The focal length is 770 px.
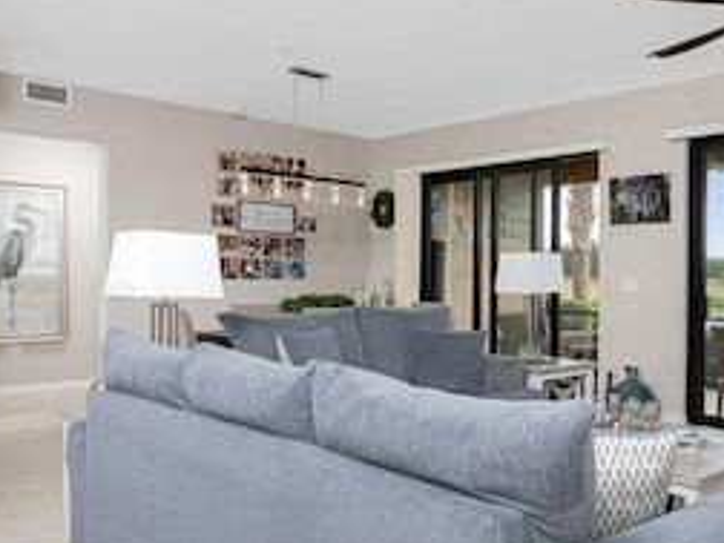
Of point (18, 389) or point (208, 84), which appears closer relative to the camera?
point (208, 84)

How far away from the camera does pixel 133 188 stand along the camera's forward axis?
7.46 metres

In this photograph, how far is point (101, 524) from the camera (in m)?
2.78

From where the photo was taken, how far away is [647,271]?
5.74 meters

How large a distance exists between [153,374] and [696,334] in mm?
4268

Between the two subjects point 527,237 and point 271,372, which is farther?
point 527,237

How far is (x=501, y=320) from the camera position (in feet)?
24.5

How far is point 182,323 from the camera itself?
4.48 m

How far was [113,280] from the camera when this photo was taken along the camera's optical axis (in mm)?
3462

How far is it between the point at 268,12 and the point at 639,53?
93.9 inches

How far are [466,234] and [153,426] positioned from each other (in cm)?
568

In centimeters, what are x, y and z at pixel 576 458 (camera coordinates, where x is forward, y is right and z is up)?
(130, 38, -33)

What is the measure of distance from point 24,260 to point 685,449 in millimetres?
7167

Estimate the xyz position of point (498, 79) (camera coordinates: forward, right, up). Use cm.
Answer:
(597, 110, 151)

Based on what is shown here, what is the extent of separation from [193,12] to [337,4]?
92cm

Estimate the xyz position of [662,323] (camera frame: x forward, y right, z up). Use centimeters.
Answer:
(561, 233, -41)

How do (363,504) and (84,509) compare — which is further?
(84,509)

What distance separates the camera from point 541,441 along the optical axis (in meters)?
1.29

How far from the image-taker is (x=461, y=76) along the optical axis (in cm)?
598

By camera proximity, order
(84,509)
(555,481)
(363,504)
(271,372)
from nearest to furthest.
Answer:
(555,481)
(363,504)
(271,372)
(84,509)

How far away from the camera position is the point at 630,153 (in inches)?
231

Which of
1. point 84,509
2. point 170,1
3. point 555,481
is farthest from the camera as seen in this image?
point 170,1

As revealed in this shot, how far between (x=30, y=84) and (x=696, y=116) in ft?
17.1
